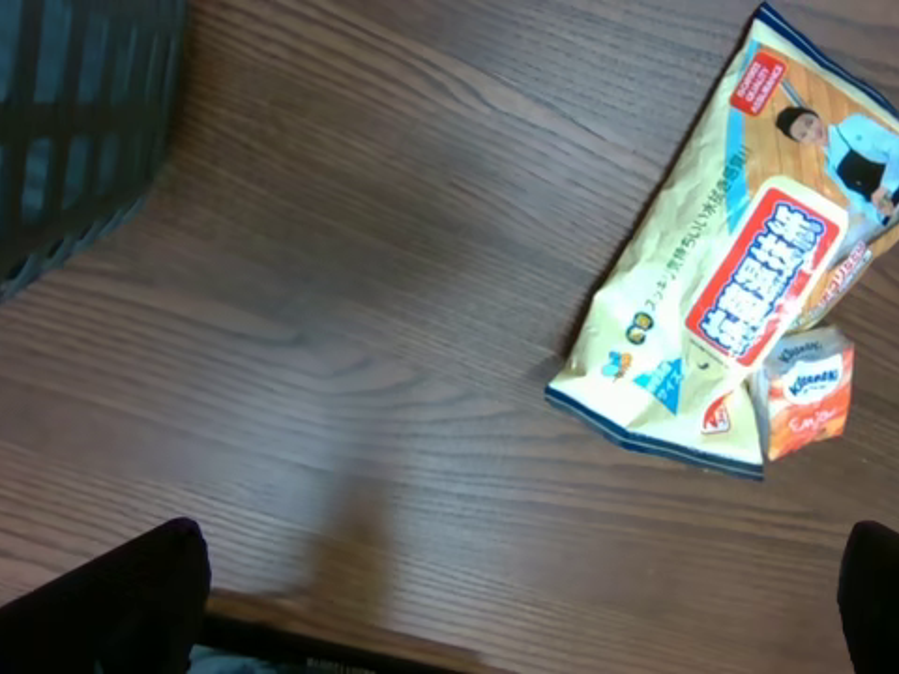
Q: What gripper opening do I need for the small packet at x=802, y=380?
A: 0.054 meters.
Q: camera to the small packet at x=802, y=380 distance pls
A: 0.343 meters.
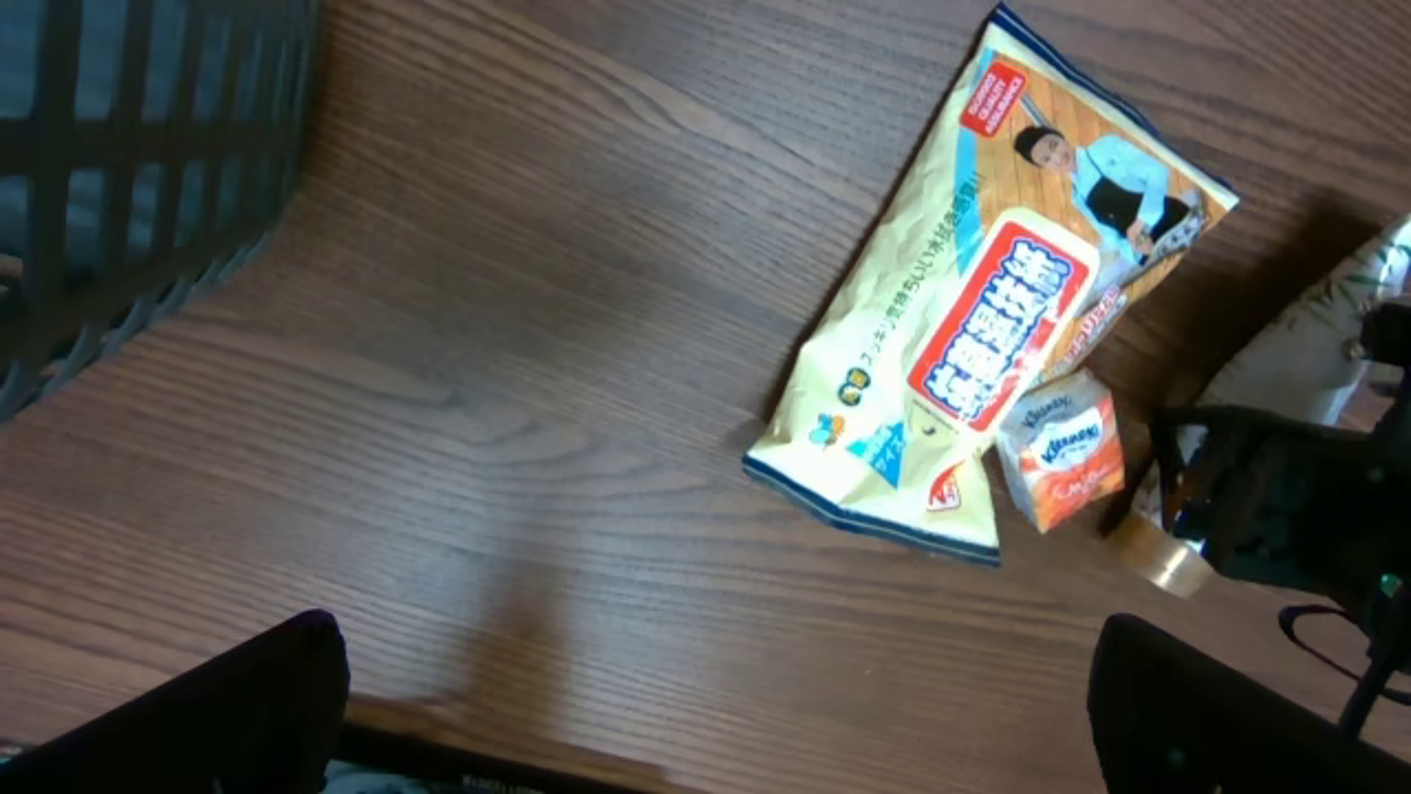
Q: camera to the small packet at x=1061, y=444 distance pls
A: 0.341 meters.
